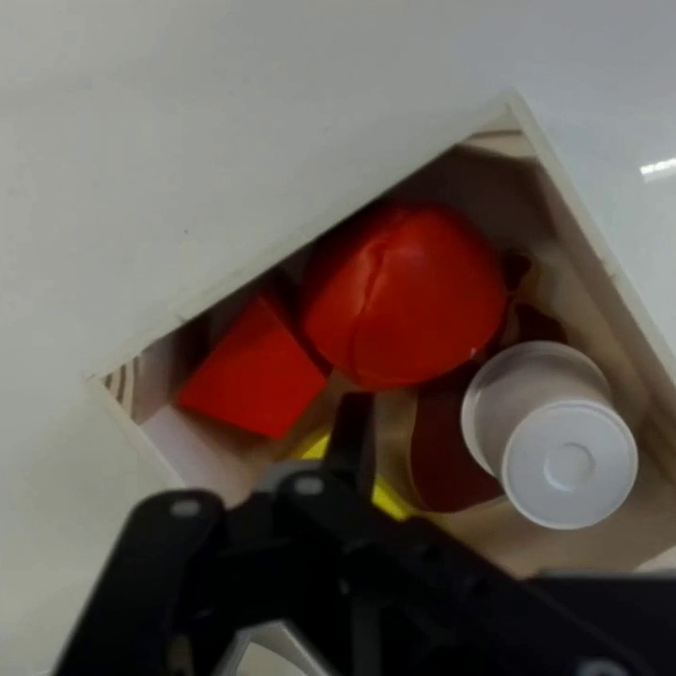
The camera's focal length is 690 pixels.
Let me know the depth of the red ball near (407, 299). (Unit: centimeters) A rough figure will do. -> Roughly 18 cm from the viewpoint.
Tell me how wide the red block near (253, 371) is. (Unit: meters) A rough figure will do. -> It's about 0.03 m across.
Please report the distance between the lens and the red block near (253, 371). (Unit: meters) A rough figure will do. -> Somewhere near 0.19 m.
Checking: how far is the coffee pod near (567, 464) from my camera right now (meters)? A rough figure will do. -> Maybe 0.18 m.
